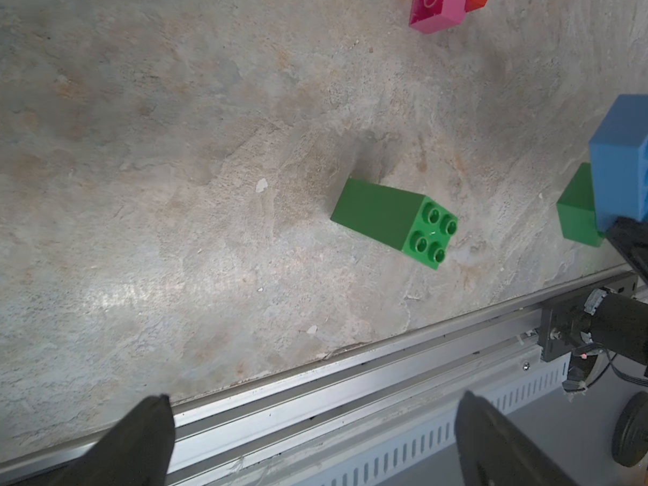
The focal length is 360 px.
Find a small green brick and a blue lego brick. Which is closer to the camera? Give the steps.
Small green brick: at (575, 206), depth ≈ 20.4 cm
Blue lego brick: at (632, 146), depth ≈ 15.5 cm
Compare the depths: 15.5 < 20.4
Closer: blue lego brick
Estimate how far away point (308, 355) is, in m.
0.269
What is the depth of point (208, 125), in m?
0.204
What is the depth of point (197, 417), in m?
0.234
